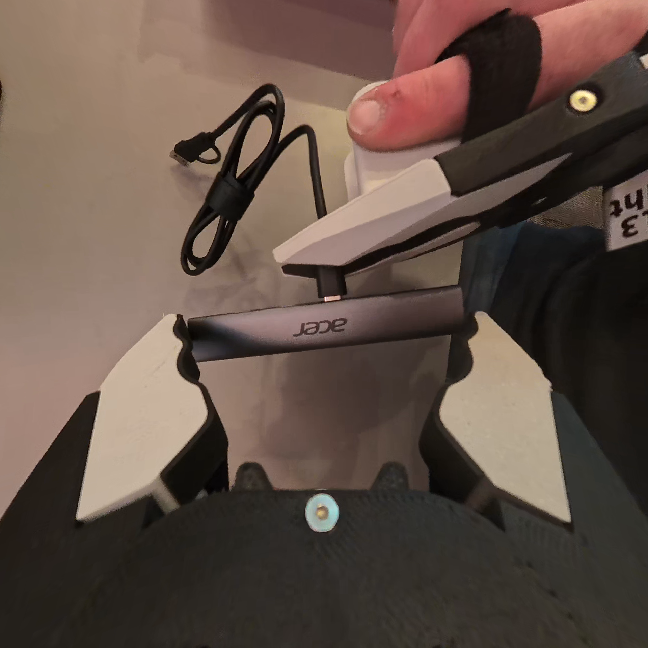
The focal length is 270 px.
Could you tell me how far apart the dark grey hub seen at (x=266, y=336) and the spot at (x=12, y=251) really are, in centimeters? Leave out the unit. 24.7
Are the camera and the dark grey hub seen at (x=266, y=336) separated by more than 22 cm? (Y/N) N
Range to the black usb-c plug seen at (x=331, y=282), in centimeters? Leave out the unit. 11.8
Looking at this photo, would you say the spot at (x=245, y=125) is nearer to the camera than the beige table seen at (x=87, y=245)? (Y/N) Y
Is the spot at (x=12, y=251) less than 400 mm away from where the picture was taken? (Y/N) Y
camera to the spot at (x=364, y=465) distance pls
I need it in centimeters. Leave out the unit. 24.9
